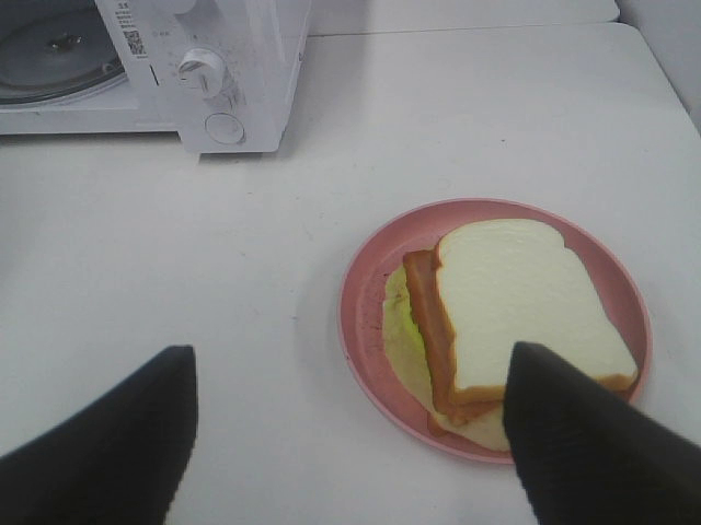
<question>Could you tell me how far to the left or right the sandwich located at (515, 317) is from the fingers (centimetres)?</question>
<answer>right: 10.8 centimetres</answer>
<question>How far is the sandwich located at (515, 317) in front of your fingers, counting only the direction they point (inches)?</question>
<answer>7.9 inches</answer>
